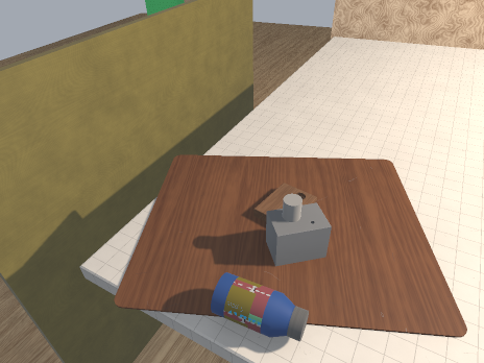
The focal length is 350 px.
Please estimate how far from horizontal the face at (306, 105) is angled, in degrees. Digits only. 0
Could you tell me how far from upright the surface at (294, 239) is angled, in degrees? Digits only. 0
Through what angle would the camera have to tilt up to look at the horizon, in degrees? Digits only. 38
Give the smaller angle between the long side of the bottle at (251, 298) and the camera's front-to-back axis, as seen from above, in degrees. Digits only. 65
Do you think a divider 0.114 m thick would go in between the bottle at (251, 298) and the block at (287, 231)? No.
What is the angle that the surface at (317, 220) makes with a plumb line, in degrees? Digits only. 89
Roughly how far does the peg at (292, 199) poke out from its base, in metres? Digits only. 0.026
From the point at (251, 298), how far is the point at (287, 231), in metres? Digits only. 0.093
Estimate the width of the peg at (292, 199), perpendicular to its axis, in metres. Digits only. 0.022
